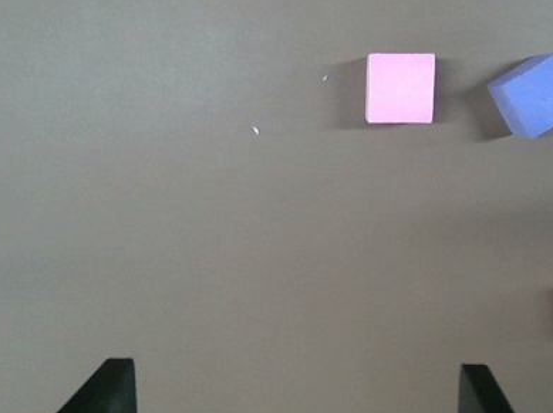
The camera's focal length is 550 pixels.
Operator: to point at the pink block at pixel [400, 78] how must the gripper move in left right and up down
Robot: Right by 7.1 cm / up by 12.8 cm
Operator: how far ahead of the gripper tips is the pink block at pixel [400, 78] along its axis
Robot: Approx. 35.0 cm
